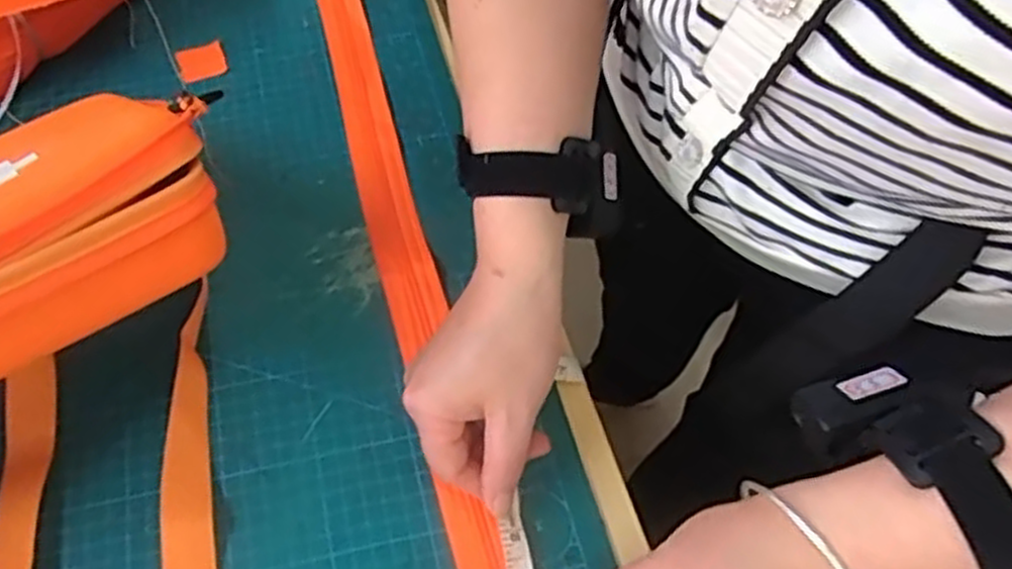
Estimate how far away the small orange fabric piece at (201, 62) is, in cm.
58.2
